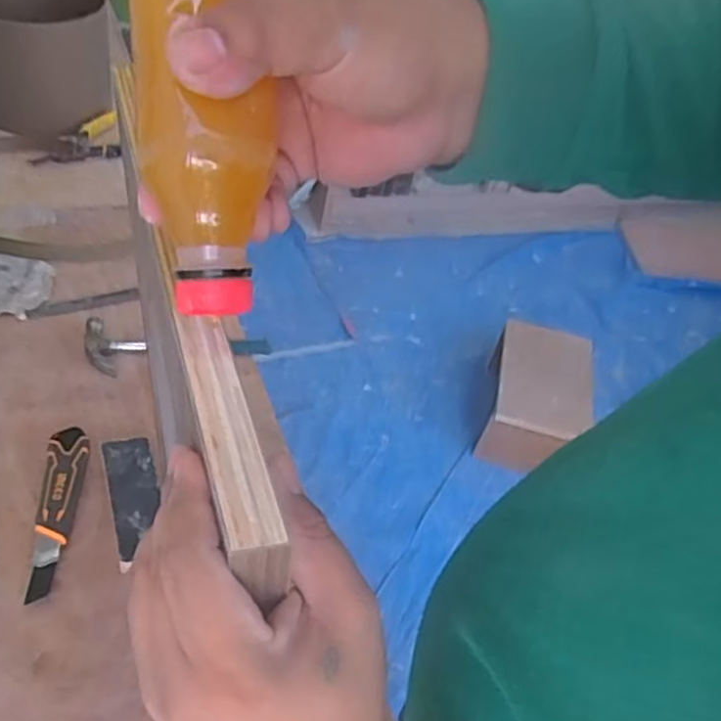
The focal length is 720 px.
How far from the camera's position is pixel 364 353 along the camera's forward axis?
203.6 centimetres

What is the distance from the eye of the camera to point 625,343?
221.5 cm

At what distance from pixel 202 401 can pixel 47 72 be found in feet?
4.397

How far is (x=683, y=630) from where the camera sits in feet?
0.748

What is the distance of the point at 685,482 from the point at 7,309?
946 mm

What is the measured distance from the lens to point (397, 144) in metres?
0.312

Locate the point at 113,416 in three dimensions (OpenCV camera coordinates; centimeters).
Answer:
(-31.3, 7.1, 87.2)

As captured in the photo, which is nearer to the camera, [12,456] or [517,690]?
[517,690]

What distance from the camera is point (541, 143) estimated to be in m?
0.328

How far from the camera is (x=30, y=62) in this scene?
134.8 centimetres

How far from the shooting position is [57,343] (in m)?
0.945

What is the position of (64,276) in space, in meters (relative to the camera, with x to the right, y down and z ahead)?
(-0.447, -0.124, 1.056)

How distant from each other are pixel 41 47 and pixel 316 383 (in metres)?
0.961

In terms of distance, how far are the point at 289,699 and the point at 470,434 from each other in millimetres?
1663

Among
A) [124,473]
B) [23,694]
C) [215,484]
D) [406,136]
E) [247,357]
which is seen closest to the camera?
[215,484]

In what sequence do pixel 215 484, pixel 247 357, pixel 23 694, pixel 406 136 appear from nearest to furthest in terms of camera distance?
pixel 215 484, pixel 406 136, pixel 23 694, pixel 247 357

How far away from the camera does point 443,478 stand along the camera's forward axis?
1.733 metres

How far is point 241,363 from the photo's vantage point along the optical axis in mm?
984

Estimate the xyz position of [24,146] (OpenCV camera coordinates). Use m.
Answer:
(-0.615, -0.384, 1.309)

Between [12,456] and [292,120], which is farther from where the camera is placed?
[12,456]

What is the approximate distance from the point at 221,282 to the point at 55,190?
3.676 feet

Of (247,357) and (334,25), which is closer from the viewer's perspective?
(334,25)

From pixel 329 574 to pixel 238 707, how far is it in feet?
0.189
